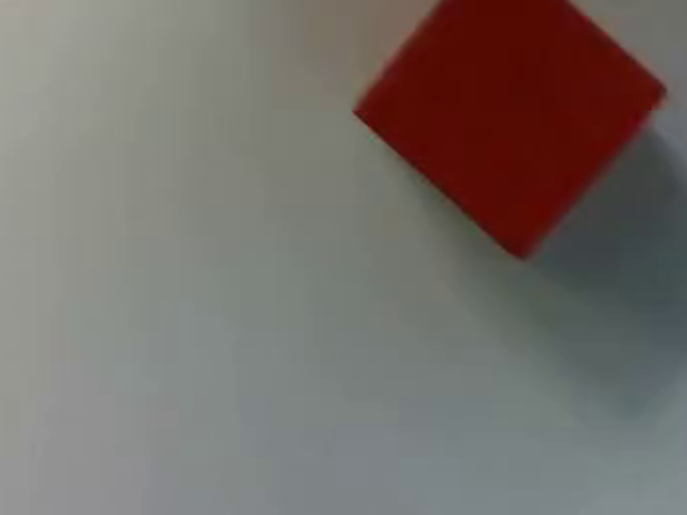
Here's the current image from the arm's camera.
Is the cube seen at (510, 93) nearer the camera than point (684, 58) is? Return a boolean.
true
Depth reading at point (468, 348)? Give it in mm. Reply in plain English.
The z-distance from the camera to point (468, 348) is 318 millimeters.
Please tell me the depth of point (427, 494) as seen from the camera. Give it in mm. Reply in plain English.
Measured from the camera, point (427, 494) is 322 millimeters away.
